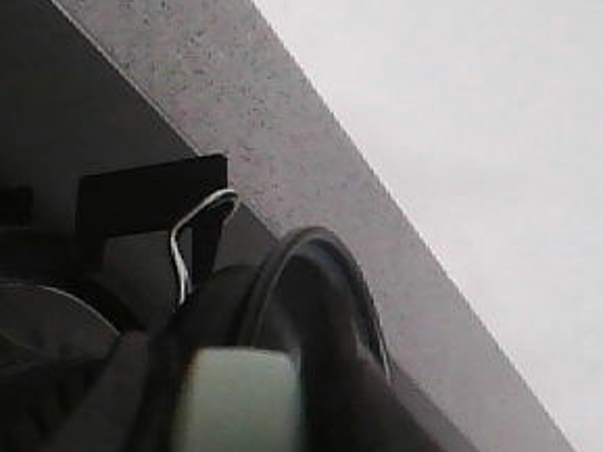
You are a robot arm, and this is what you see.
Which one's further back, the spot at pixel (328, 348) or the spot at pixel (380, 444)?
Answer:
Looks like the spot at pixel (328, 348).
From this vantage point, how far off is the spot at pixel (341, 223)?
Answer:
20.9 in, roughly.
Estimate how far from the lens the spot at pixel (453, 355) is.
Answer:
About 26.9 in from the camera.
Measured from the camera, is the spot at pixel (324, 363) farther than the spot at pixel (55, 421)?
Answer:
no
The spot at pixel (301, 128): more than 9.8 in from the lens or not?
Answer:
yes
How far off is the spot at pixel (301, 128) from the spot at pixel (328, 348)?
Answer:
They're about 10.5 in apart.
